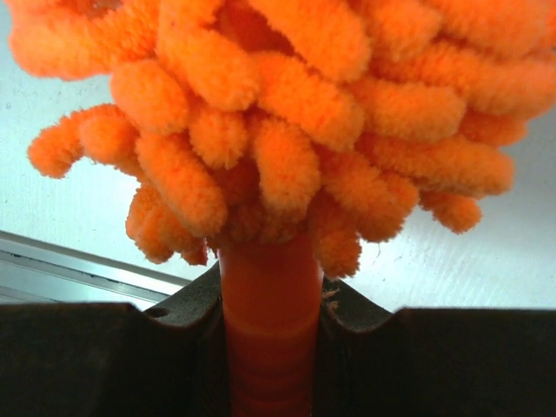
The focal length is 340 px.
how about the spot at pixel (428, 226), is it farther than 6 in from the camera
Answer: Yep.
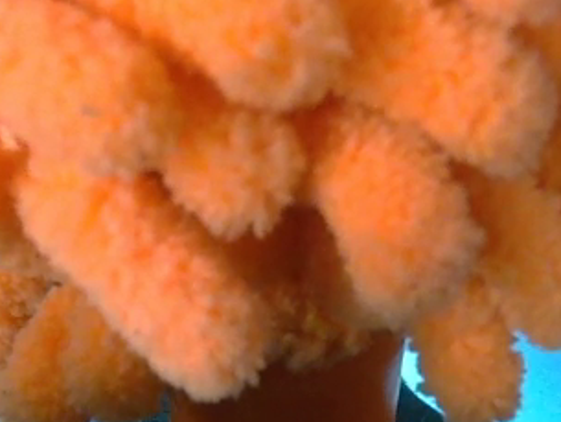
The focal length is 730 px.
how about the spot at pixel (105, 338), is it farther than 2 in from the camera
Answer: Yep.
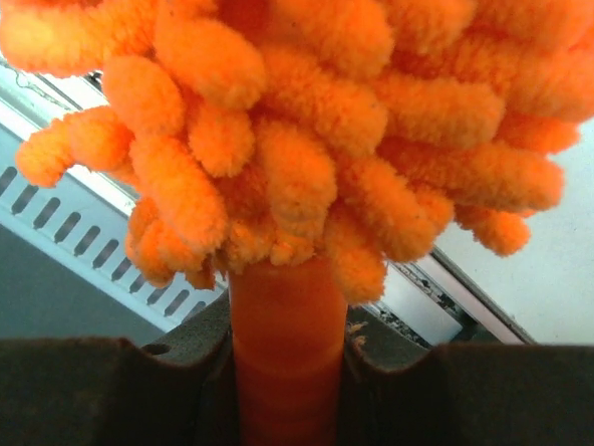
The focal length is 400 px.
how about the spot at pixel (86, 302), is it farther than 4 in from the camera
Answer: Yep.
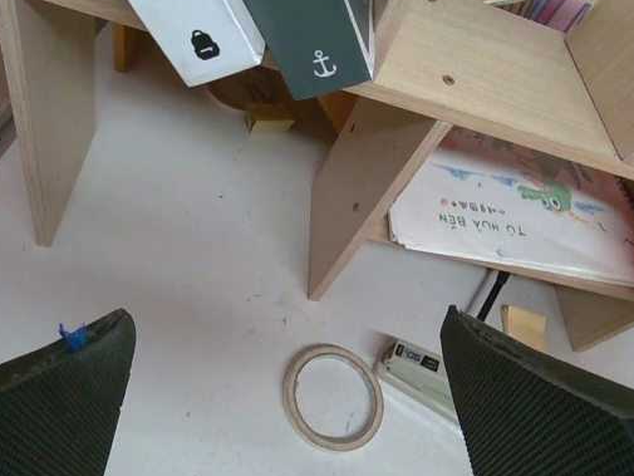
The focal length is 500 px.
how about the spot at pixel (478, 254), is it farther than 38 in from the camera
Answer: Nope.
